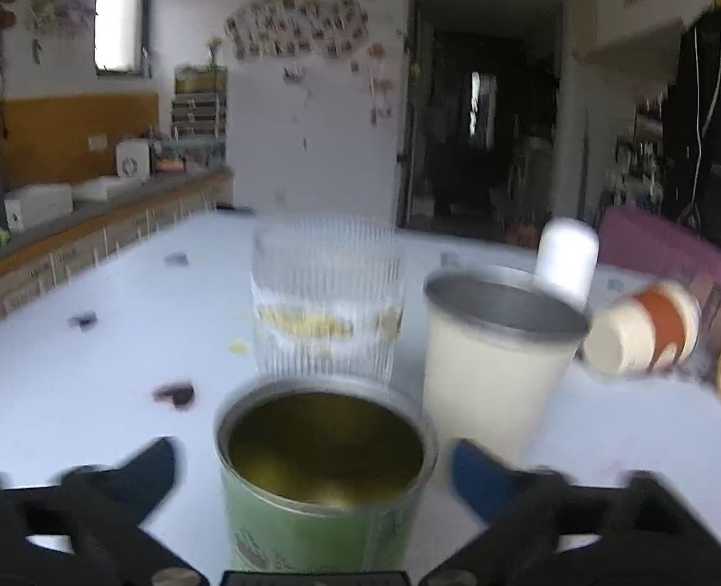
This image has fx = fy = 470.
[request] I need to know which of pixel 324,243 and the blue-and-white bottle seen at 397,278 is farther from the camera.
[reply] No blue-and-white bottle in view
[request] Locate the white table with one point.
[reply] 63,379
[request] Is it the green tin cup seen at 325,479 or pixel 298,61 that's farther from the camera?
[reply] Pixel 298,61
